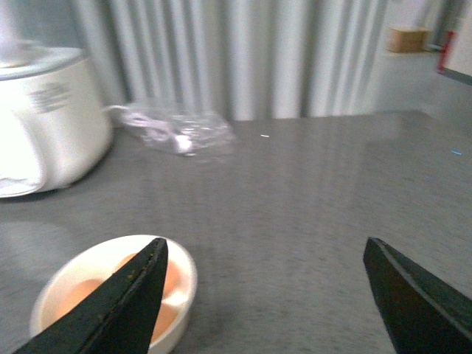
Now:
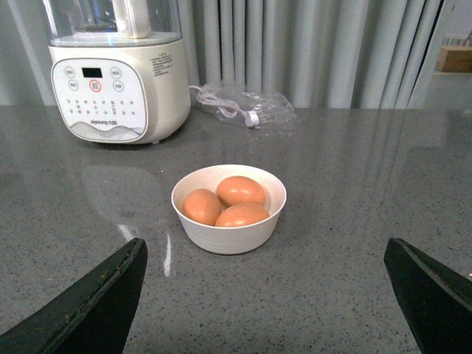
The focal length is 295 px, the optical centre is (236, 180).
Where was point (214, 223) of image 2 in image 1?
hidden
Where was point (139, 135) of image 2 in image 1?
[35, 186]
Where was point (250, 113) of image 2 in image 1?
[181, 137]
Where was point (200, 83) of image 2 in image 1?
[126, 100]
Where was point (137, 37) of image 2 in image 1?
[9, 66]
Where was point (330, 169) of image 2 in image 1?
[269, 209]
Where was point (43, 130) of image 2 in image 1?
out of view
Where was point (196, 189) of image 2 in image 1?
[85, 277]
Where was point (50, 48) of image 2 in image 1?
out of view
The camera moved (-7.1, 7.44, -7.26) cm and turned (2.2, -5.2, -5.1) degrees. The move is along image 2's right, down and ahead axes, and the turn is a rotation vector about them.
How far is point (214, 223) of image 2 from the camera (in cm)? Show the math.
Same point in image 1: hidden, so can't triangulate
Depth ≈ 29.4 cm
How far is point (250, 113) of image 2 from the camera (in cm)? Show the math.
Same point in image 1: (181, 137)
Lens distortion: small
Without the rotation = (181, 137) rotated by (-2.2, 5.2, 5.1) degrees = (212, 145)
Parallax in x = 212 - 250 = -38 px
Pixels from centre = 212 - 236 = -24 px
Depth = (focal length * move right - pixels from centre * move ahead) / parallax = (295 * (-7.1) - (-24) * (-7.26)) / (-38) = (-2094.5 - 174.24) / (-38) = -2268.74 / (-38) = 59.7 cm
